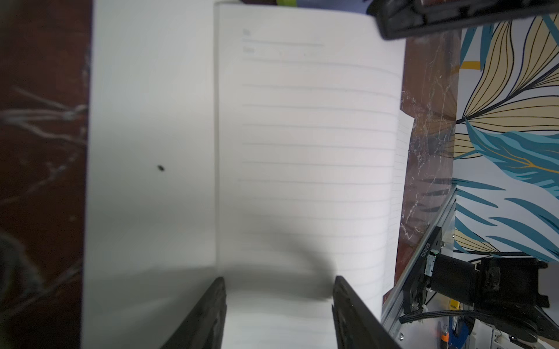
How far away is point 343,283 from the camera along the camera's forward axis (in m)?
0.086

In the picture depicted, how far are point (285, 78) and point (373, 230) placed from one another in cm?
8.1

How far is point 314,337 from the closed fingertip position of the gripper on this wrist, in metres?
0.032

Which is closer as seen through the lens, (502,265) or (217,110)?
(217,110)

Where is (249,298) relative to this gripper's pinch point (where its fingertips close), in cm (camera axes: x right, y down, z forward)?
(-1.4, 0.7, 0.0)

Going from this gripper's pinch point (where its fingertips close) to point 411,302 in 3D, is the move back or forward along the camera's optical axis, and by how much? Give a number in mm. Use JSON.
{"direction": "forward", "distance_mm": 211}

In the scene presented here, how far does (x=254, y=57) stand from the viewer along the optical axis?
8.6 cm

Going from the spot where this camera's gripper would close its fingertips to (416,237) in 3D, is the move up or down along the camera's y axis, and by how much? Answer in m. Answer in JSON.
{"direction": "down", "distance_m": 0.051}

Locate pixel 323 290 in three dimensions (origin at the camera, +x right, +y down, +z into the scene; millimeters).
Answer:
(22, 54, 96)

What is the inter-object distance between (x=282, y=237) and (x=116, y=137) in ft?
0.247

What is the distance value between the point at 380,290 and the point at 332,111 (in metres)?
0.093

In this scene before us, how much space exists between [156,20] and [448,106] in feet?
1.733

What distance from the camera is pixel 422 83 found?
280mm

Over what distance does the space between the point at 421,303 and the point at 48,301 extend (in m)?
0.439

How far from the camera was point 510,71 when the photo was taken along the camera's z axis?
42.9 cm

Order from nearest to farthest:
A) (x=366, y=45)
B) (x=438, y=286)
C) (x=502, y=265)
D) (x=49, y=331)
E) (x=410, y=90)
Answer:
(x=49, y=331), (x=366, y=45), (x=410, y=90), (x=502, y=265), (x=438, y=286)

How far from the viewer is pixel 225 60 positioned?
8.6 cm

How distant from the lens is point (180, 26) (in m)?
0.076

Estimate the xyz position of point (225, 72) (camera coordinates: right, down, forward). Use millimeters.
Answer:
(-23, -42, 86)

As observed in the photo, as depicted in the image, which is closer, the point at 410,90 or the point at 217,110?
the point at 217,110

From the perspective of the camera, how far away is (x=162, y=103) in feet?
0.245

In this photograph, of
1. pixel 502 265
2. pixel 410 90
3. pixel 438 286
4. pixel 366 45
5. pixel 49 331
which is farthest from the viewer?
pixel 438 286

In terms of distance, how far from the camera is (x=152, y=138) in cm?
7.4

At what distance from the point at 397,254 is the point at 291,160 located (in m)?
0.268

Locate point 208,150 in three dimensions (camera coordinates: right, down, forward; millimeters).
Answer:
(-31, -10, 86)

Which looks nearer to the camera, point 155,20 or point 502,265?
point 155,20

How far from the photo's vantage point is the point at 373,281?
102mm
